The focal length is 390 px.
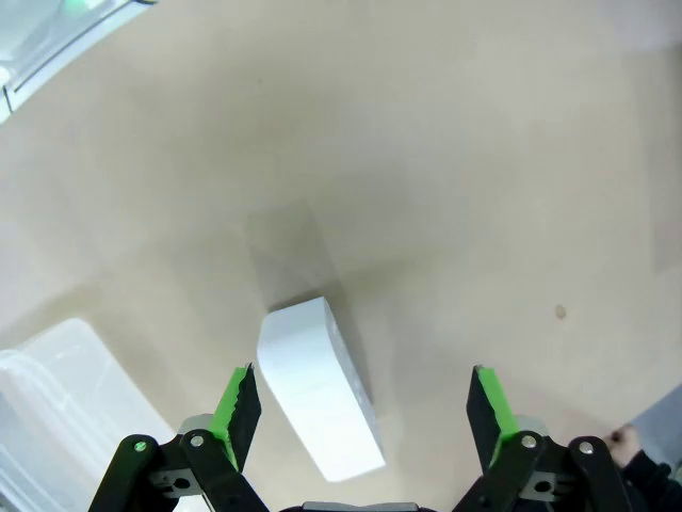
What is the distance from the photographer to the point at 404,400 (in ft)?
1.066

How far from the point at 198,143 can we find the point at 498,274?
0.801 ft

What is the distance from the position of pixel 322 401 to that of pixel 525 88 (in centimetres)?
26.3

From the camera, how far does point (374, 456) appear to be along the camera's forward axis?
9.97 inches

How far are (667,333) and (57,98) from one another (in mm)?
655

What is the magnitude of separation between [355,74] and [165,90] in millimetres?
129

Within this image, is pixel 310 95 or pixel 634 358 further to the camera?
pixel 634 358

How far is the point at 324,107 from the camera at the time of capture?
24.0 cm

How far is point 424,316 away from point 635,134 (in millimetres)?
255

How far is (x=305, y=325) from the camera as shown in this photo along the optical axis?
23.9 centimetres

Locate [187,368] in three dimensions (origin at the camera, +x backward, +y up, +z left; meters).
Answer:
(-0.298, -0.088, 0.129)

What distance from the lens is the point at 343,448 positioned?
0.813ft

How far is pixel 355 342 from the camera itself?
300 mm

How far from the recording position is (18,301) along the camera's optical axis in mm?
264

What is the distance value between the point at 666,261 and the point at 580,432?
224 millimetres

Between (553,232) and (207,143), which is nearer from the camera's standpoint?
(207,143)

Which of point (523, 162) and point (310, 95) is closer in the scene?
point (310, 95)

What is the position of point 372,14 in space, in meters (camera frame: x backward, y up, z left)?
(-0.221, 0.167, -0.021)

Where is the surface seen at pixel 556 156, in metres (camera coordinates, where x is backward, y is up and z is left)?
(-0.262, 0.084, -0.168)

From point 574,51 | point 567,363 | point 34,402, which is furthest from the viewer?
point 567,363

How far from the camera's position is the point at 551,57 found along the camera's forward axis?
236 mm

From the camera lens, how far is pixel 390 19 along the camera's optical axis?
0.223 m

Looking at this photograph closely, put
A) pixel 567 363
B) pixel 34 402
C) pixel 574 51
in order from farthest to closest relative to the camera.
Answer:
pixel 567 363
pixel 574 51
pixel 34 402
